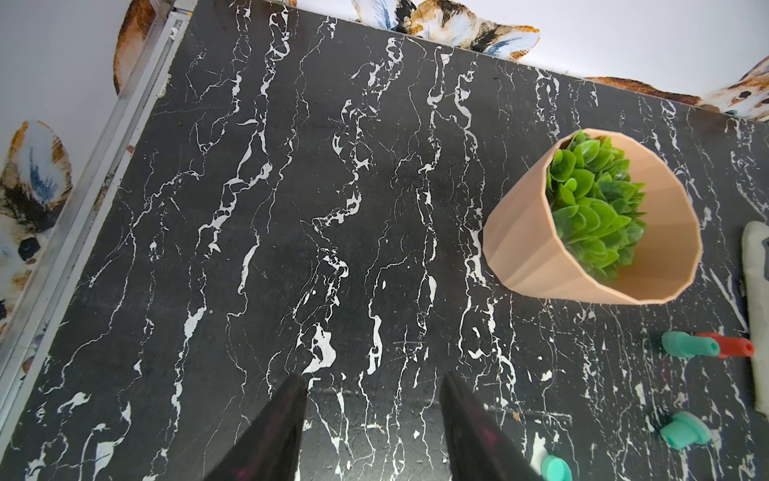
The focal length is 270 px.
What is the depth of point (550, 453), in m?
0.26
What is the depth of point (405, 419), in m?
0.25
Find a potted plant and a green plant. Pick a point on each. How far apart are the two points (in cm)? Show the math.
Potted plant: at (546, 264), depth ≈ 20.9 cm
Green plant: at (594, 197), depth ≈ 20.0 cm
Gap in the image plane ≈ 5.6 cm
Depth gap = 20.9 - 20.0 = 0.9 cm
Distance = √(gap in the image plane² + depth gap²) = √(5.6² + 0.9²) = 5.7 cm
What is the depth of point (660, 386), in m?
0.30
